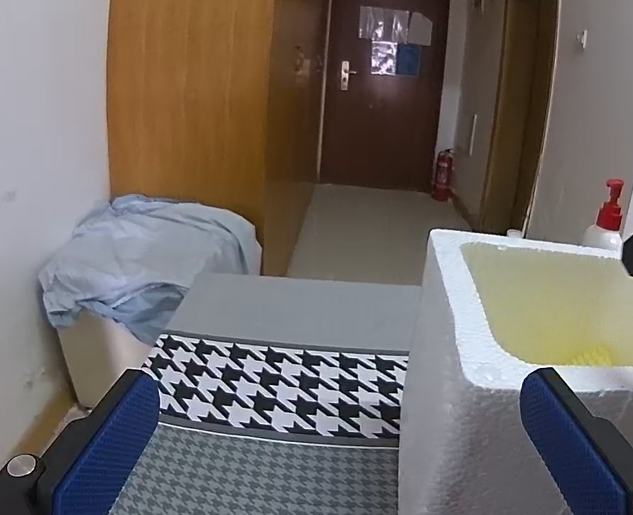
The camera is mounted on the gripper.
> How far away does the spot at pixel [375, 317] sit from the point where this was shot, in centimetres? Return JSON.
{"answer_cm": 51}
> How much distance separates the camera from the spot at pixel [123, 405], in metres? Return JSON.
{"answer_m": 0.09}
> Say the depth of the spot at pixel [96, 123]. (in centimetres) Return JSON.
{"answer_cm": 131}
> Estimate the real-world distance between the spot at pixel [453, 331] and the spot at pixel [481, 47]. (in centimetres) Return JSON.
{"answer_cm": 340}
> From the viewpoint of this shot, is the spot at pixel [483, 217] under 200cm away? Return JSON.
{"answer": false}
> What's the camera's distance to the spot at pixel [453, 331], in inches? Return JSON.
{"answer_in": 7}
